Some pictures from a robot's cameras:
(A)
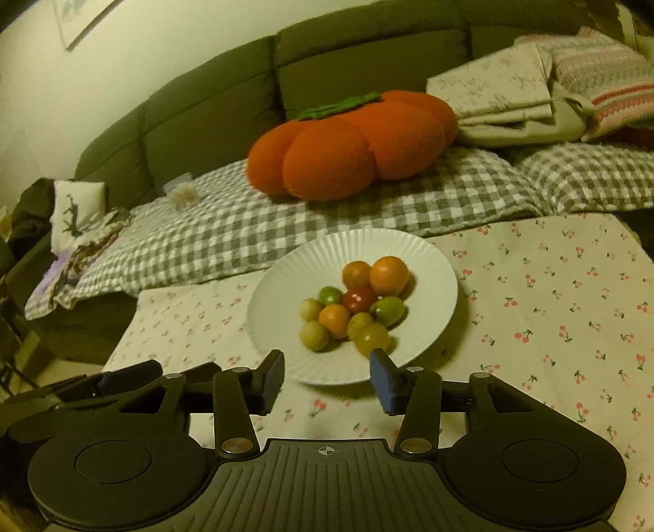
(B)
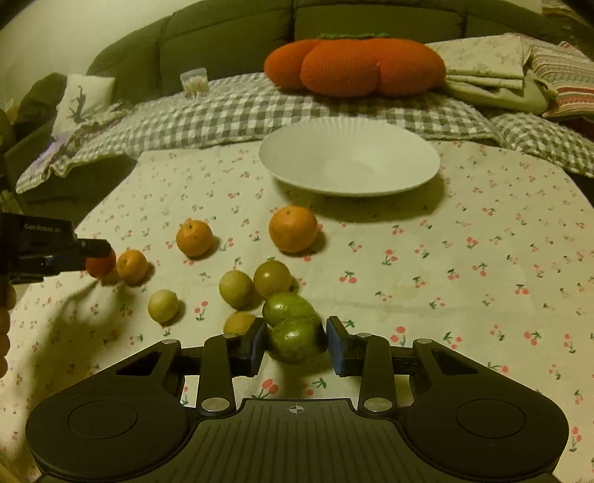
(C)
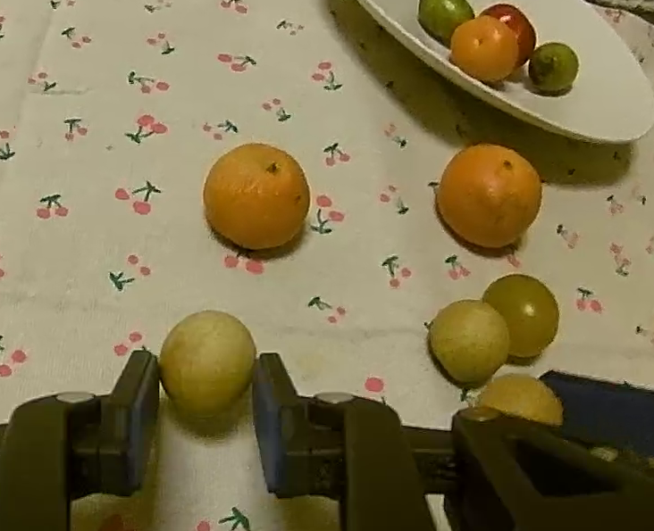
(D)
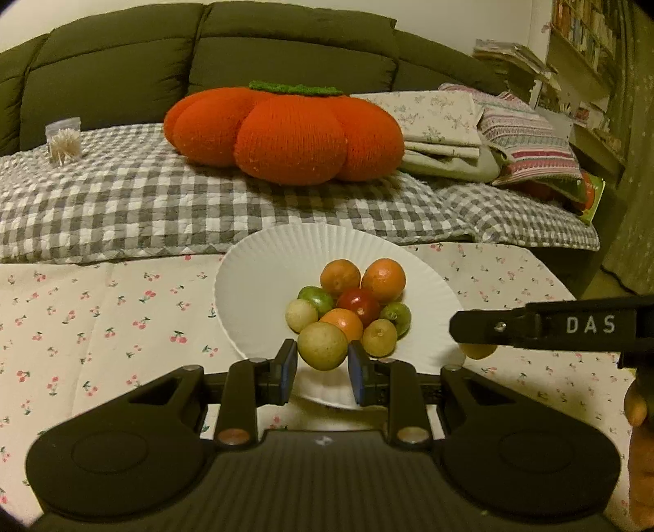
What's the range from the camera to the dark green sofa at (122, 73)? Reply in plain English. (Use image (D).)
The range from the camera to the dark green sofa at (122, 73) is 53.4 centimeters.
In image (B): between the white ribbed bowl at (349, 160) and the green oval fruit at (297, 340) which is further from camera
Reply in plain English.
Of the white ribbed bowl at (349, 160) and the green oval fruit at (297, 340), the more remote from the camera is the white ribbed bowl.
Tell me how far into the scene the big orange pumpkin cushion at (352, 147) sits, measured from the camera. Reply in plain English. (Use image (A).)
Looking through the camera, the big orange pumpkin cushion at (352, 147) is about 35.6 centimeters away.
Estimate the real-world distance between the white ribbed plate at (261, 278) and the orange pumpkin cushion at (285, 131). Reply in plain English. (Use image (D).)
The distance of the white ribbed plate at (261, 278) from the orange pumpkin cushion at (285, 131) is about 16.2 centimeters.
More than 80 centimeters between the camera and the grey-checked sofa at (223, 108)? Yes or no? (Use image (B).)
No.
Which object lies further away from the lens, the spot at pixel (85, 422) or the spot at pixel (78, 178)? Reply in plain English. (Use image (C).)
Seen from the camera, of the spot at pixel (85, 422) and the spot at pixel (78, 178) the further one is the spot at pixel (78, 178).
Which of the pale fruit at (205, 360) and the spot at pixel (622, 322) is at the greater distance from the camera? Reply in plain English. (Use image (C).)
For the pale fruit at (205, 360) versus the spot at pixel (622, 322), the deeper object is the spot at pixel (622, 322).
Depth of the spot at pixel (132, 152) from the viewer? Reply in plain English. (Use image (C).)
The depth of the spot at pixel (132, 152) is 23.3 centimeters.
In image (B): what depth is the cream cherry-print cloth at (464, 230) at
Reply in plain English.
In camera coordinates, the cream cherry-print cloth at (464, 230) has a depth of 23.2 centimeters.
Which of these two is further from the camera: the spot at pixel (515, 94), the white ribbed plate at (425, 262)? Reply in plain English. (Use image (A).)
When the spot at pixel (515, 94) and the white ribbed plate at (425, 262) are compared by camera distance, the farther is the spot at pixel (515, 94).
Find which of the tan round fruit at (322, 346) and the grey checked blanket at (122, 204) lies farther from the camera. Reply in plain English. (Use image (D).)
Of the tan round fruit at (322, 346) and the grey checked blanket at (122, 204), the more distant from the viewpoint is the grey checked blanket.
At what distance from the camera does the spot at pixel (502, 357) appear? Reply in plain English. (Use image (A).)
In camera coordinates, the spot at pixel (502, 357) has a depth of 22.3 centimeters.
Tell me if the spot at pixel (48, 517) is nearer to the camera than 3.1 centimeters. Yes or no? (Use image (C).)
No.
